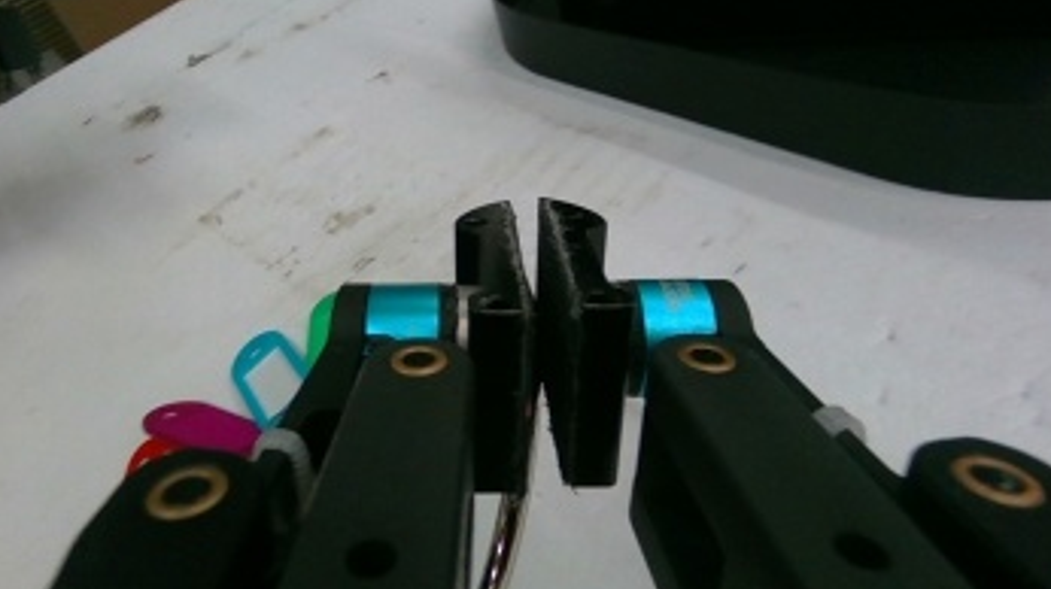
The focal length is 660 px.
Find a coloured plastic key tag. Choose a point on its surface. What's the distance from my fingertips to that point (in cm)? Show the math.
Where the fingertips would meet: at (522, 344), depth ≈ 11.2 cm
Coloured plastic key tag: at (268, 371), depth ≈ 21.6 cm
Ahead = object depth - fingertip depth = 21.6 - 11.2 = 10.4 cm
Right of the fingertips ≈ -7.4 cm
Down from the fingertips ≈ 1.7 cm
Distance = sqrt(ahead^2 + right^2 + down^2) = sqrt(10.4^2 + (-7.4)^2 + 1.7^2) = 12.9 cm
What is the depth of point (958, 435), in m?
0.142
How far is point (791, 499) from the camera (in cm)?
5.6
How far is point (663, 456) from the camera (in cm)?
7.7
